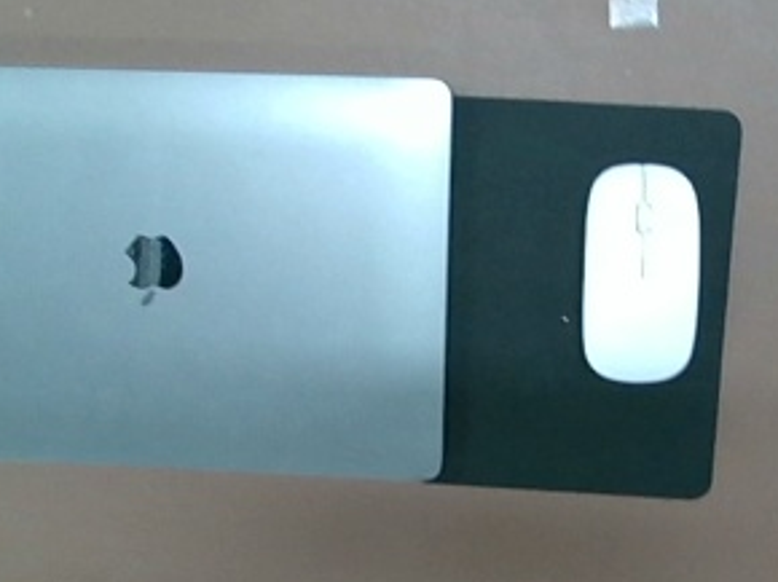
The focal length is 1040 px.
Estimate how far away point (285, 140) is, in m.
0.54
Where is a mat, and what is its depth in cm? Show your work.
Location: (516, 296)
Opposite edges: (575, 493), (598, 105)
Span in the image = √((598 − 575)² + (493 − 105)²) = 389 px
True span ≈ 20.8 cm
Depth = focal length × true span ÷ span in the image = 1040 × 20.8 ÷ 389 = 55.6 cm
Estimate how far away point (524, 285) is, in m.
0.55
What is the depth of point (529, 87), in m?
0.54
